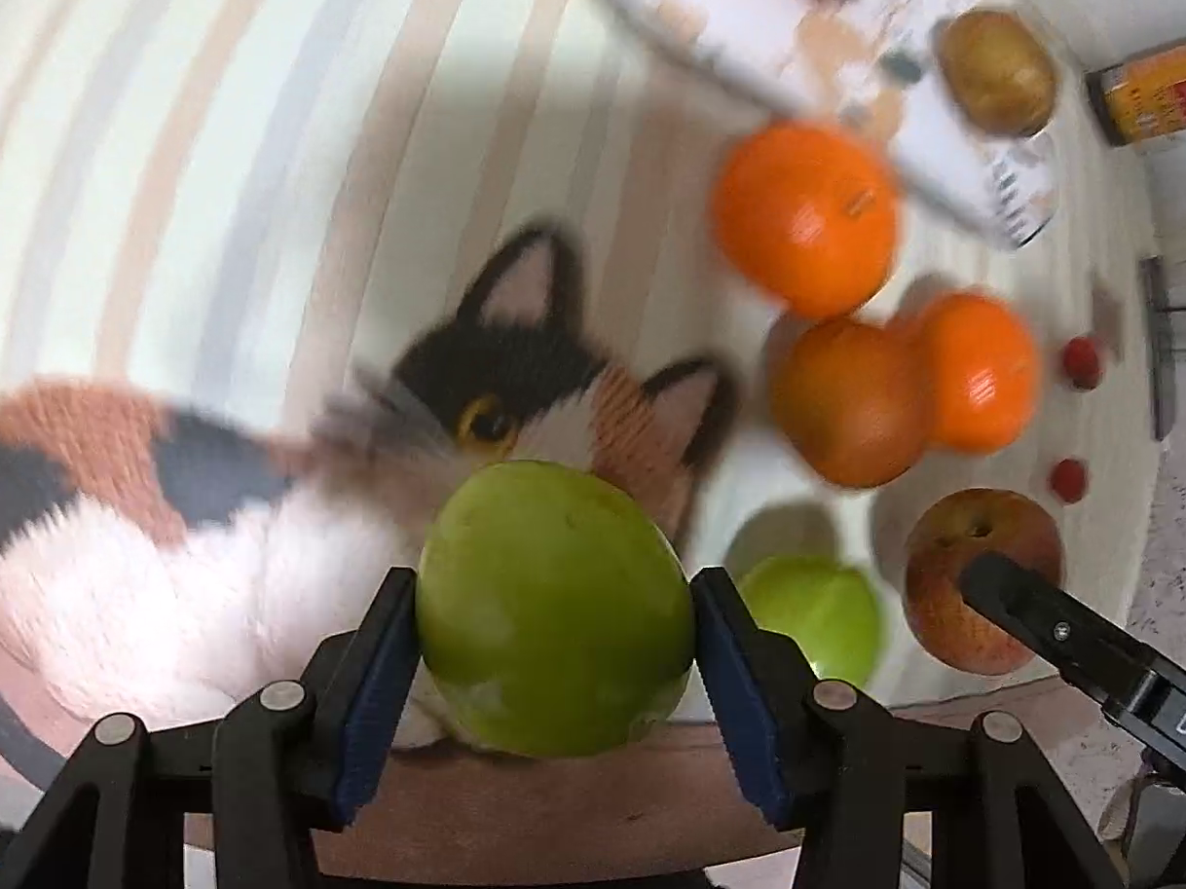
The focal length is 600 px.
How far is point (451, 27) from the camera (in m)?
0.159
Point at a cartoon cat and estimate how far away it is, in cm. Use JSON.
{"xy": [167, 562], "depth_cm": 14.4}
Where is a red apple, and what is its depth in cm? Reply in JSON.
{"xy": [968, 523], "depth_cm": 15.9}
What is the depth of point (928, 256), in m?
0.216
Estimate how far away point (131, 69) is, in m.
0.131
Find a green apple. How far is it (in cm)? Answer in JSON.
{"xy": [557, 623], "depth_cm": 9.2}
